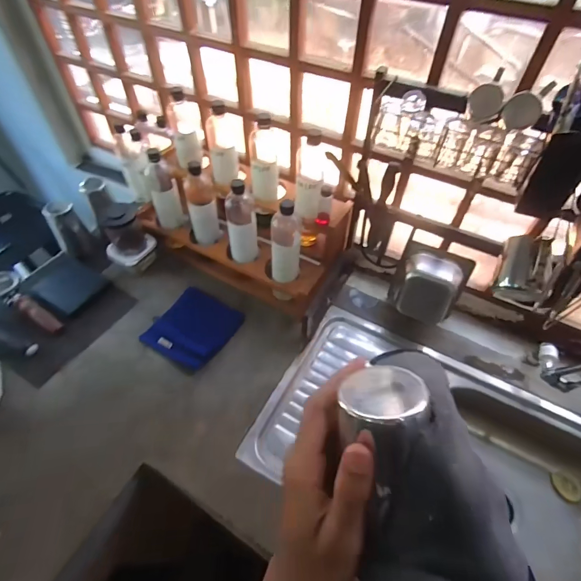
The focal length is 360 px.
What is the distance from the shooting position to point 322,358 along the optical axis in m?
0.858

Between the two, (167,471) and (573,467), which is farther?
(573,467)

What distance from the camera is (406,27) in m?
0.571

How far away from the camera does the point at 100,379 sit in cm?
77.1

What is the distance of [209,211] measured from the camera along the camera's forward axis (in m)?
0.897

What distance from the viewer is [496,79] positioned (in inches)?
20.62

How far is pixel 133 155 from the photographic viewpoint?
100.9cm

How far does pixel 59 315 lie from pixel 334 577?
0.908m

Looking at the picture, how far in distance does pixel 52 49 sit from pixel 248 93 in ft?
2.276

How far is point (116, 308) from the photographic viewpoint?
0.924m

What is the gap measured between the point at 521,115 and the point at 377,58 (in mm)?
265

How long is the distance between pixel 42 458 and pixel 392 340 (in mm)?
794

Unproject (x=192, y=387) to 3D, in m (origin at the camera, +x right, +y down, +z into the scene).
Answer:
(-0.210, 0.208, 0.762)

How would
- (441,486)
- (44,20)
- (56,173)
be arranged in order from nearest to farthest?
(441,486), (44,20), (56,173)

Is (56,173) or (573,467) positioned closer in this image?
(573,467)

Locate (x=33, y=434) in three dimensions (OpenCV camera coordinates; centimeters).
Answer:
(-50.1, 28.1, 69.5)

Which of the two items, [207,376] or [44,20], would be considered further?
[44,20]

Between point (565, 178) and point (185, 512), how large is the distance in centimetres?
97.6

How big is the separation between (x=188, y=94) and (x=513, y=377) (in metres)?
1.031

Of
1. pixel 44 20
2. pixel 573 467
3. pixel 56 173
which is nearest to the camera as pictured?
pixel 573 467

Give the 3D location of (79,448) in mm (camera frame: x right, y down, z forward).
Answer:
(-419, 314, 708)

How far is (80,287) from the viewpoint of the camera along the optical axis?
1053 millimetres

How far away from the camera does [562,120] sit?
465 millimetres
